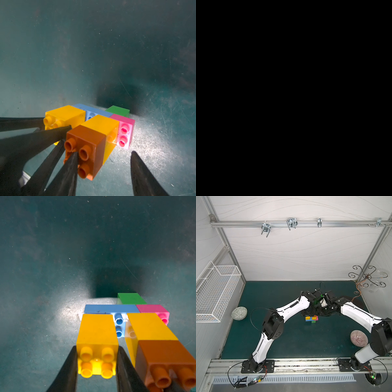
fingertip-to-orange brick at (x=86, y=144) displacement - 1.2 centimetres left, 2.1 centimetres up, 0.3 centimetres back
